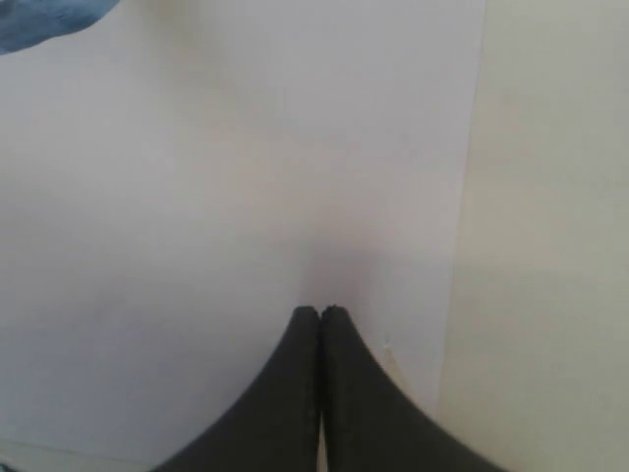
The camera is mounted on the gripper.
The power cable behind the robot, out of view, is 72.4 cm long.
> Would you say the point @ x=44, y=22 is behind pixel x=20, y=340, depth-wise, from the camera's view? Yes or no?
yes
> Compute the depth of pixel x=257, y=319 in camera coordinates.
Somewhere near 13.9 centimetres.
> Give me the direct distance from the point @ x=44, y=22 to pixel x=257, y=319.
About 11.5 centimetres, straight-line.
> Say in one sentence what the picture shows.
The picture shows a dark gripper over a plain, pale surface, with a bit of something blue at the top left and a beige area on the right.
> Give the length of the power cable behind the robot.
The power cable behind the robot is 72.4 cm long.
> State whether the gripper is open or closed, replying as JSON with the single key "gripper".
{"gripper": "closed"}
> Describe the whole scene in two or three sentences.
A smooth, pale greyish-white surface fills most of the view, with a cream or beige area along the right side. A dark, pointed gripper rises from the bottom edge, and part of something blue shows in the top left corner. The image is slightly blurry, with a soft shadow on the pale surface above the gripper's tip.
